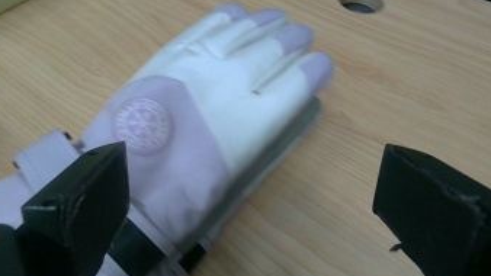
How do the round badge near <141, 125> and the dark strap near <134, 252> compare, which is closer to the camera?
The dark strap is closest.
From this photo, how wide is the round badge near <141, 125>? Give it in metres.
0.030 metres, roughly.
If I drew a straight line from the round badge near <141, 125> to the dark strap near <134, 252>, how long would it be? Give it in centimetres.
About 6.7 centimetres.
